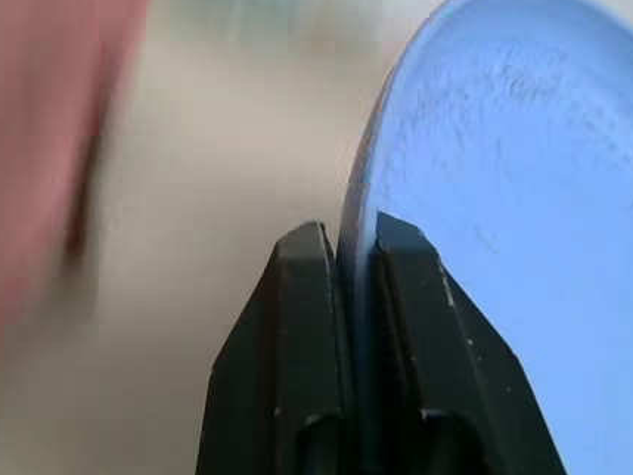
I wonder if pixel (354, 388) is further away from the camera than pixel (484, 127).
no
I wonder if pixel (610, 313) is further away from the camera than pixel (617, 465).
yes
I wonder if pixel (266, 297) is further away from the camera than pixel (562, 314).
no
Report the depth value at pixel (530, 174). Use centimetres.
16.2 cm
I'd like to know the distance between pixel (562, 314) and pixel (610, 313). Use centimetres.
2.7 cm
